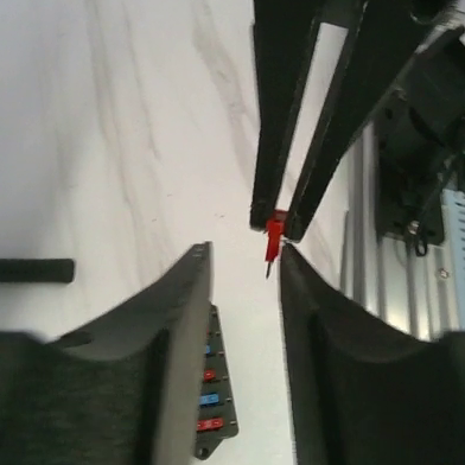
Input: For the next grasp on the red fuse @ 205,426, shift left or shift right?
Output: Left
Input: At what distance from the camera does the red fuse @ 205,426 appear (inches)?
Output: Approx. 11.6 inches
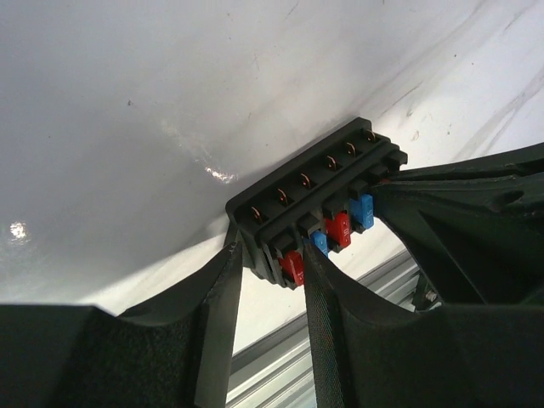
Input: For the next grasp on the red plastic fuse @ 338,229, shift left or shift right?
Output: Right
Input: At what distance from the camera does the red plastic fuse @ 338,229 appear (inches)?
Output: Approx. 6.0 inches
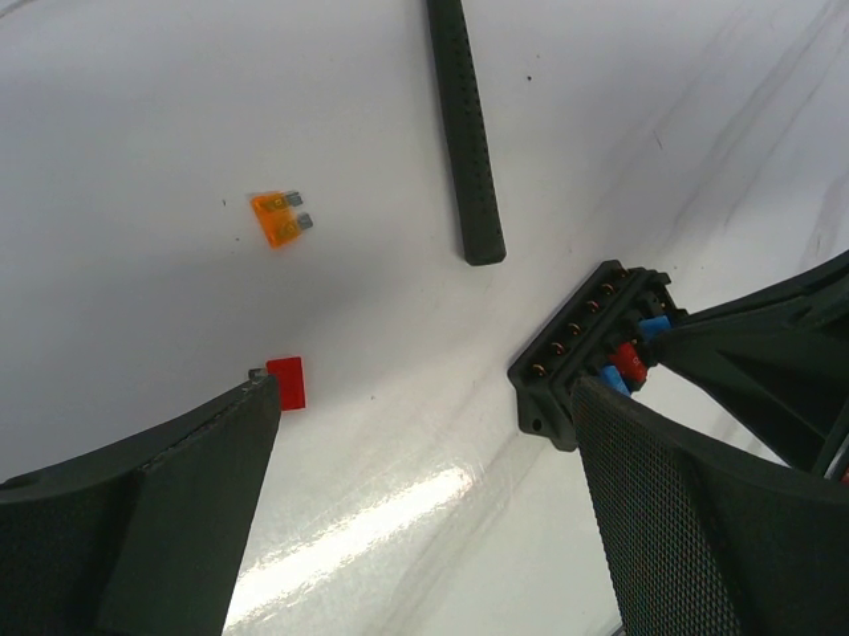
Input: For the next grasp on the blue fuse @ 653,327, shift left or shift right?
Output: Right
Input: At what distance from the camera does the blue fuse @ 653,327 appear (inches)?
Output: Approx. 9.4 inches
